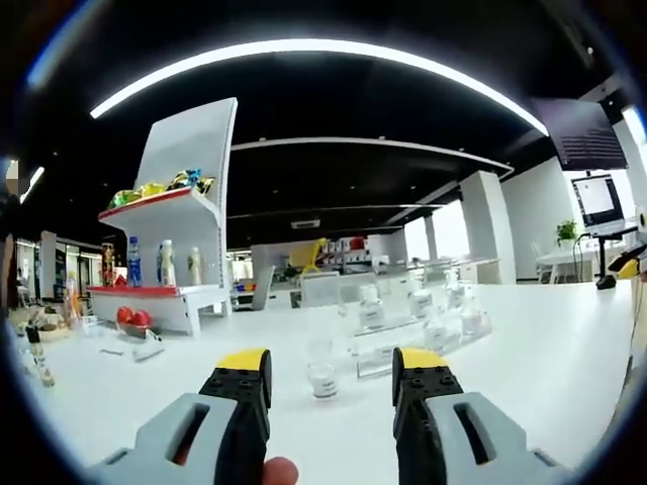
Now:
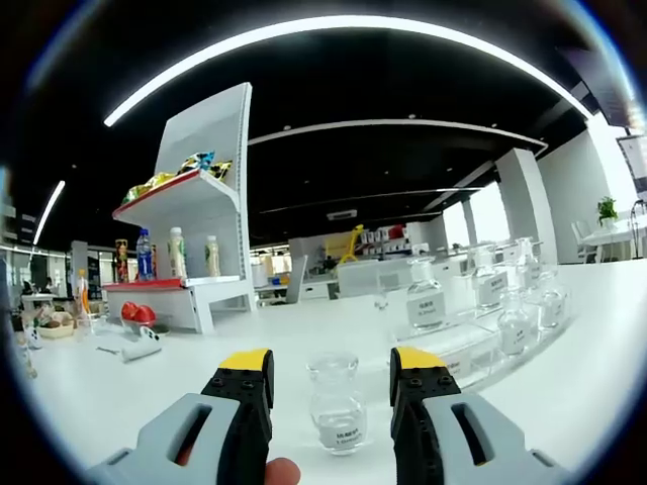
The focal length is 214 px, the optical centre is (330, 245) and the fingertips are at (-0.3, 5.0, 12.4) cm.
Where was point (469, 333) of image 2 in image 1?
[408, 336]
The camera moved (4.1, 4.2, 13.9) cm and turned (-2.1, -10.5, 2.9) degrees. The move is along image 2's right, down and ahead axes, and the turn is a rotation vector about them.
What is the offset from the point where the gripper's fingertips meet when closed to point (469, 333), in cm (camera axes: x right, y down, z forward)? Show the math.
In image 1: (408, 336)
Lens distortion: too large to triangulate
Depth by eye ≈ 19.0 cm
Right of the camera ≈ 15.8 cm
Down from the camera ≈ 10.0 cm
Offset = (right, down, depth) − fingertips = (15.8, 10.0, 19.0) − (-0.3, 5.0, 12.4) = (16.1, 5.0, 6.6) cm
Would the fingertips close on that exact spot? no
